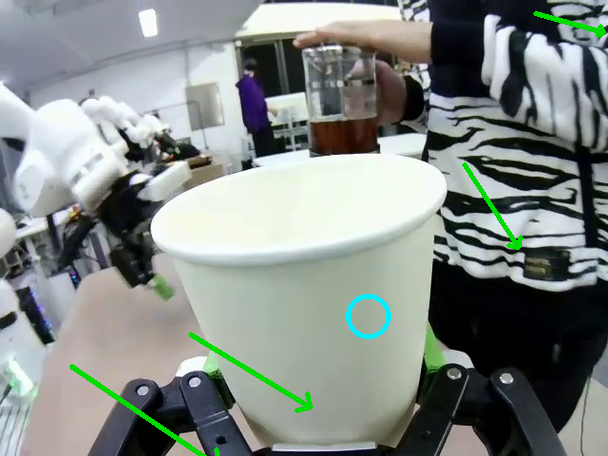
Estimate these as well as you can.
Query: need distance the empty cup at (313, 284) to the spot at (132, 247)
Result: 43.8 cm
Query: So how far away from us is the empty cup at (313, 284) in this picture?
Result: 6.2 cm
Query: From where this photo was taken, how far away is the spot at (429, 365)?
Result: 10.1 cm
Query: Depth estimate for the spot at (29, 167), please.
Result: 37.7 cm
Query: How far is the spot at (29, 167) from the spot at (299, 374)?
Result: 51.9 cm
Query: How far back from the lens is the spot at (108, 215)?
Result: 41.7 cm
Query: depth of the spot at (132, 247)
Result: 42.8 cm
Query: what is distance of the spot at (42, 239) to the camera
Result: 180.0 cm
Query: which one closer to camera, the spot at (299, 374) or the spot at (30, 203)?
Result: The spot at (299, 374)
